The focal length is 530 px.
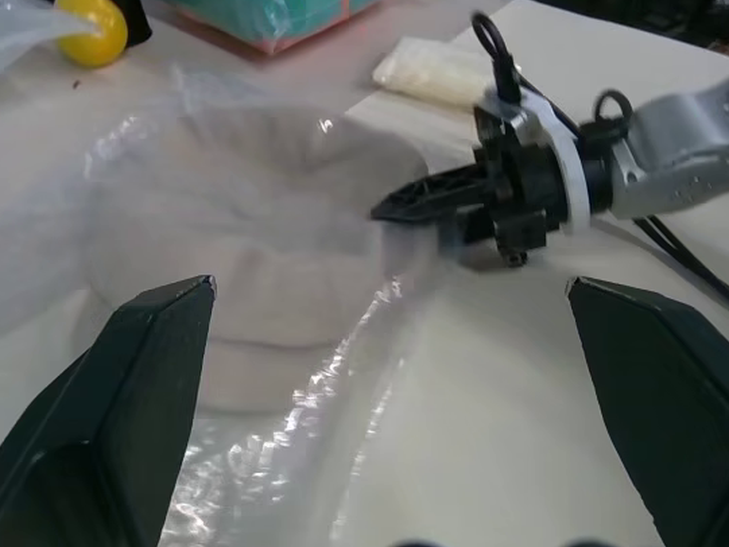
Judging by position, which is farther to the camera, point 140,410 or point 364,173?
point 364,173

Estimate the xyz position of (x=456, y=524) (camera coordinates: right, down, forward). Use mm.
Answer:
(40, 110, 232)

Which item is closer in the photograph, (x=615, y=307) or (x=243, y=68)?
(x=615, y=307)

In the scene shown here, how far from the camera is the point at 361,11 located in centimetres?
62.3

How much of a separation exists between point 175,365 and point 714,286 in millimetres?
368

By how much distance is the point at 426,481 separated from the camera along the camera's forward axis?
0.243m

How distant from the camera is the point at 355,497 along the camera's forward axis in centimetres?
23.4

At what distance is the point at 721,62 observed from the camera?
61.6 centimetres

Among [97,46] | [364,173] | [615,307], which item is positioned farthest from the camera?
[97,46]

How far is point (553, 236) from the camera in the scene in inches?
14.47

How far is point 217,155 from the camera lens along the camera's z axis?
36.7cm

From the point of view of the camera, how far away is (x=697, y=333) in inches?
2.87

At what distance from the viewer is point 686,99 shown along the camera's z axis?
0.291 metres

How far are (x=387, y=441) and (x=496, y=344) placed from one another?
0.088 m

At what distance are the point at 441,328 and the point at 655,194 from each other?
5.49 inches

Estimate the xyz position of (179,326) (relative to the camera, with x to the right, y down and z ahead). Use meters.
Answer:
(-0.029, 0.008, 0.082)

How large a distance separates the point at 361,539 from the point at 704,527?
0.589 feet

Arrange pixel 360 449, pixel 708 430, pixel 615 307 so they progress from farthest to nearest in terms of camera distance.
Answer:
pixel 360 449, pixel 615 307, pixel 708 430

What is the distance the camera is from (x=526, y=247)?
31.7cm

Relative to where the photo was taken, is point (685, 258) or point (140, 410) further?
point (685, 258)

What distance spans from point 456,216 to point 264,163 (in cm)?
13.5

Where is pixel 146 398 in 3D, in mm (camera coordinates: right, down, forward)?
(-29, 16, 69)

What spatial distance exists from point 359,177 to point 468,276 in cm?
9.8
